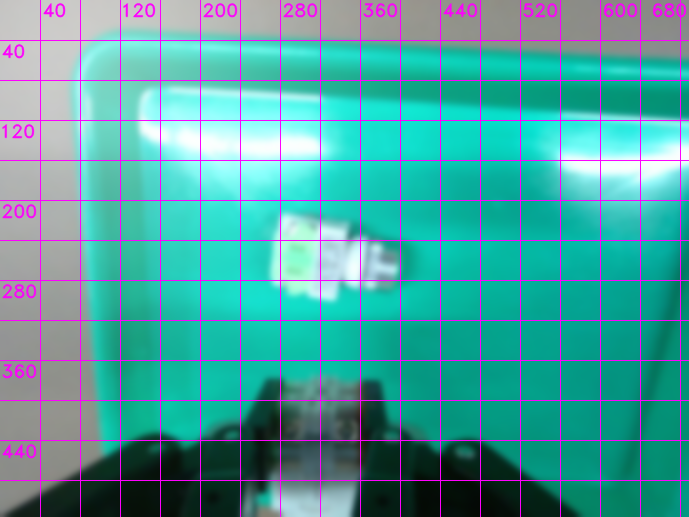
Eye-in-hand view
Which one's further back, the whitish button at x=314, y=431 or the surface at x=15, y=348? the surface at x=15, y=348
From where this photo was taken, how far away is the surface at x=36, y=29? 0.214 m
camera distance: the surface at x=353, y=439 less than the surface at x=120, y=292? yes
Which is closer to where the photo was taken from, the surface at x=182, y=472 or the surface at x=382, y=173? the surface at x=182, y=472
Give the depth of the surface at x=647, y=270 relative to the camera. 0.222 m
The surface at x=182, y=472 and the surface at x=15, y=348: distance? 0.223 m
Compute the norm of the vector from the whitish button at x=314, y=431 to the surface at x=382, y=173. 0.135 m
